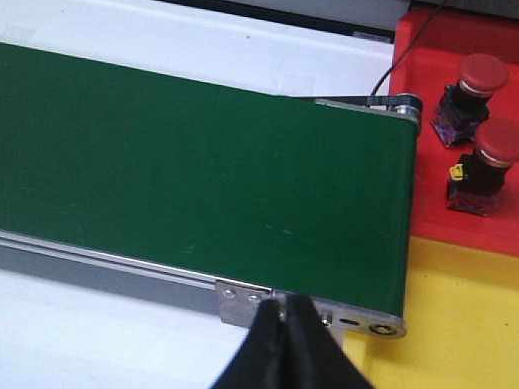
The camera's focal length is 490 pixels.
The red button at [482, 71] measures 36 millimetres across.
